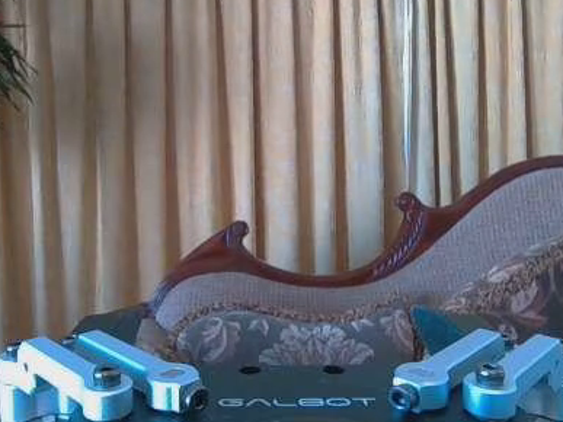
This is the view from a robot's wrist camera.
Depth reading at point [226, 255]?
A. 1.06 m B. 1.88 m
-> B.
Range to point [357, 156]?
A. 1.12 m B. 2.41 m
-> B.
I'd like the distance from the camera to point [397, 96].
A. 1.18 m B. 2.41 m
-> B.
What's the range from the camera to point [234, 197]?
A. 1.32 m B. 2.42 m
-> B.
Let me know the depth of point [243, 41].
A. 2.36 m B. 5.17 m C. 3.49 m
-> A.
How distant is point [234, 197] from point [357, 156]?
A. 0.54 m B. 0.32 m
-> A.
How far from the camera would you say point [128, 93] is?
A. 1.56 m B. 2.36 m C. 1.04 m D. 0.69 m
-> B.
